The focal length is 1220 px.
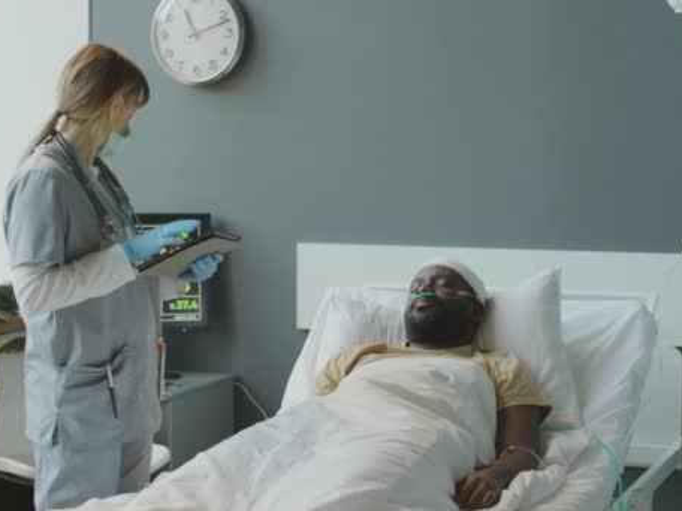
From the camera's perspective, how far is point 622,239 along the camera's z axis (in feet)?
11.4

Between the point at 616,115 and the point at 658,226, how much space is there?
0.33m

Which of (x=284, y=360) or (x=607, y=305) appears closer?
(x=607, y=305)

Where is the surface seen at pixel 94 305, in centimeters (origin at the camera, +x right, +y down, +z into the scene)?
(-53, 11, 265)

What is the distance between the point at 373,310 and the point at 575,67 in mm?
933

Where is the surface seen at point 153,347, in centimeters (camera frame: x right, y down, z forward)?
(-43, 21, 279)

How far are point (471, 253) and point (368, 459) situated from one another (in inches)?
57.6

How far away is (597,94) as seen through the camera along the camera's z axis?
3.47 metres

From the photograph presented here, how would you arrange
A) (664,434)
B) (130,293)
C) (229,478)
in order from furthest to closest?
(664,434) > (130,293) > (229,478)

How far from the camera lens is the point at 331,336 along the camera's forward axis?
125 inches

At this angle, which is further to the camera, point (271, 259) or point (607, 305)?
point (271, 259)

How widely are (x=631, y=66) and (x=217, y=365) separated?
5.20 feet

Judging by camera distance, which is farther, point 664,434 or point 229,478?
point 664,434

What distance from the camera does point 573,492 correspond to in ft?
8.35

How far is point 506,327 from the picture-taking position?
121 inches

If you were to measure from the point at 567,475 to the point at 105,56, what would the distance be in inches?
53.2

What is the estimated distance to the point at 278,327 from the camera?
3.86m

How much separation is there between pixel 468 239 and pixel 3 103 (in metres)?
1.64

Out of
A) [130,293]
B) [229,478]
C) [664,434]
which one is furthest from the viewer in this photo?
[664,434]

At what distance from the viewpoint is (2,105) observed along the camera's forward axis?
13.4 feet

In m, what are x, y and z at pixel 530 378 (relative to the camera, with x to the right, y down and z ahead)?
(0.45, 0.29, 2.90)

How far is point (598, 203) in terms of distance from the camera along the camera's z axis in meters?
3.48

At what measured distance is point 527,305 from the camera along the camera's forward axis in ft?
10.00
